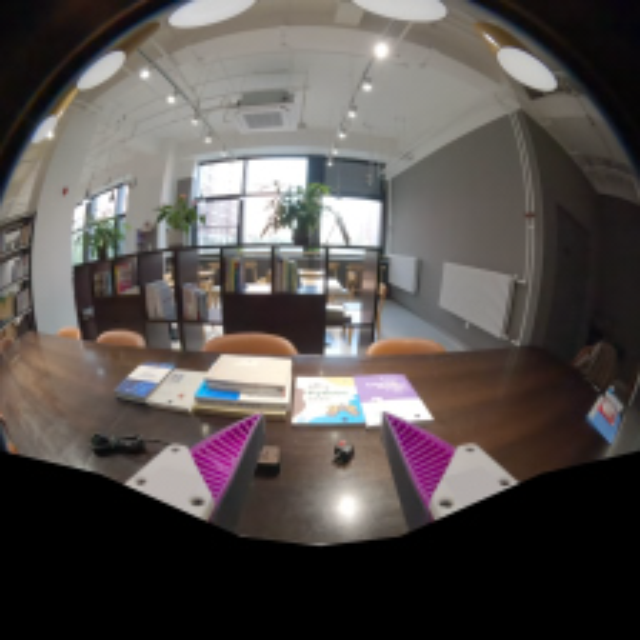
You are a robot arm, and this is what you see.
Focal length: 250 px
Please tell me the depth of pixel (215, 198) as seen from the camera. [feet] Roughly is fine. ~18 ft
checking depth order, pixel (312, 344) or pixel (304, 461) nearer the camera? pixel (304, 461)
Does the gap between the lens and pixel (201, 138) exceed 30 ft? no
